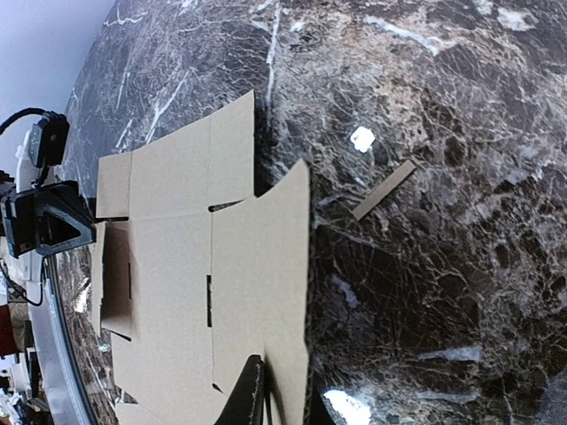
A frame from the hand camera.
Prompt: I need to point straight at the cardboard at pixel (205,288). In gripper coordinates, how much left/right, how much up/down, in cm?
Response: 3.9 left, 2.1 down

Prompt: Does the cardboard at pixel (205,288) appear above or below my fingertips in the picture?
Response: above

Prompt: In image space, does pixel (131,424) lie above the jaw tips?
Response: nope

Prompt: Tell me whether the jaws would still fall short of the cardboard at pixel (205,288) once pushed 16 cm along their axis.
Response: nope

